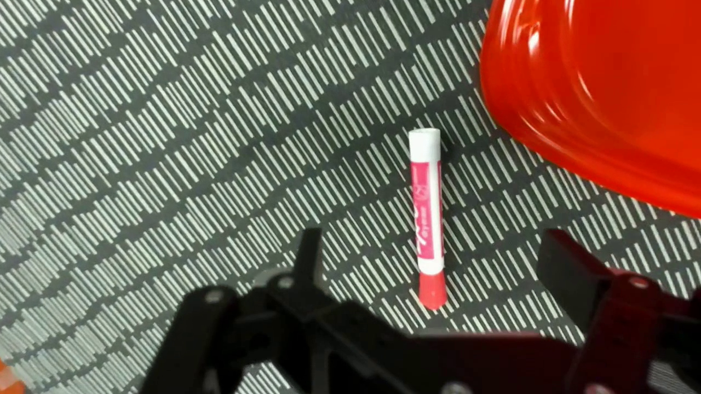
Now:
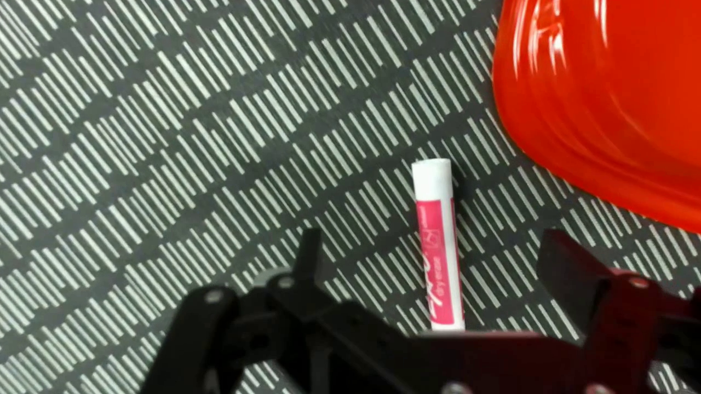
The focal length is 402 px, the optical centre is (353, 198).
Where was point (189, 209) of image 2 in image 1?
[234, 158]
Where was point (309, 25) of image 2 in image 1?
[332, 13]
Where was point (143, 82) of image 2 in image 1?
[201, 55]
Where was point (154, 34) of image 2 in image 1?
[210, 16]
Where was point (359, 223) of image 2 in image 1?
[365, 176]
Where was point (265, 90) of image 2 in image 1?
[295, 65]
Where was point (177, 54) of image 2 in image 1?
[227, 34]
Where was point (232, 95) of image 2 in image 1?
[269, 69]
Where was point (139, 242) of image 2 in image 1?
[197, 180]
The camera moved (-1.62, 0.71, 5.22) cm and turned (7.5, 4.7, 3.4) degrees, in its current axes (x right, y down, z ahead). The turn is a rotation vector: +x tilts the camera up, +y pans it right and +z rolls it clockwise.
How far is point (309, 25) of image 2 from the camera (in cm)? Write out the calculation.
Same point in image 1: (332, 13)
Lens distortion: small
Corrected for the turn = (332, 13) rotated by (-7.5, -4.7, -3.4) degrees = (292, 75)
Shift in y = 75 - 25 = 50 px
Pixels from centre = 75 - 198 = -123 px
Depth = (focal length * move down - pixels from centre * move ahead) / shift = (402 * 0.71 - (-123) * 5.22) / 50 = (285.42 - (-642.06)) / 50 = 927.48 / 50 = 18.5 cm
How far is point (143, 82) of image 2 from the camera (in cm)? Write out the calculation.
Same point in image 1: (201, 55)
Lens distortion: small
Corrected for the turn = (201, 55) rotated by (-7.5, -4.7, -3.4) degrees = (162, 118)
Shift in y = 118 - 82 = 36 px
Pixels from centre = 118 - 198 = -80 px
Depth = (focal length * move down - pixels from centre * move ahead) / shift = (402 * 0.71 - (-80) * 5.22) / 36 = (285.42 - (-417.6)) / 36 = 703.02 / 36 = 19.5 cm
